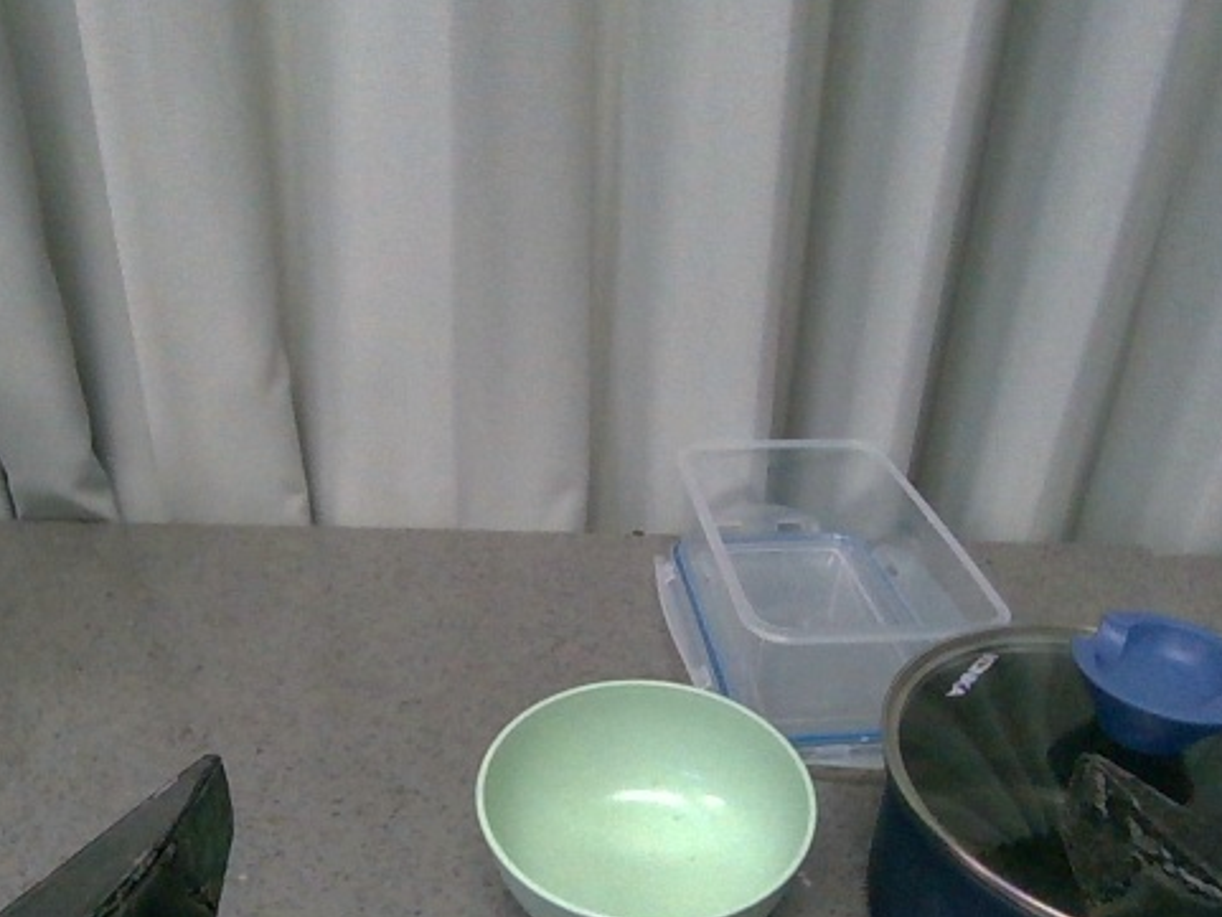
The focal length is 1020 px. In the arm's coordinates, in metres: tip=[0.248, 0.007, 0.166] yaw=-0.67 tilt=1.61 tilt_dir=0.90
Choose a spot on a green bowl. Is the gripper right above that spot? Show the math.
Green bowl: pixel (641, 806)
Going straight down, the gripper lands: below the picture
Gap right in the picture ~ 0.029 m
Gap up in the picture ~ 0.273 m
Picture right, in the arm's axes = (cos(yaw), sin(yaw)) = (cos(-0.67), sin(-0.67)) = (0.784, -0.621)
Picture up, in the arm's axes = (-sin(yaw), cos(yaw)) = (0.621, 0.784)
Move = gap right * picture right + gap up * picture up = 0.029 * (0.784, -0.621) + 0.273 * (0.621, 0.784) = (0.192, 0.196) m
Goal = tip + move = (0.248, 0.007) + (0.192, 0.196) = (0.440, 0.203) m
Distance to move = sqrt(0.192**2 + 0.196**2) = 0.274 m
Lined up (within 0.02 m)? 0.274 >= 0.02, so no
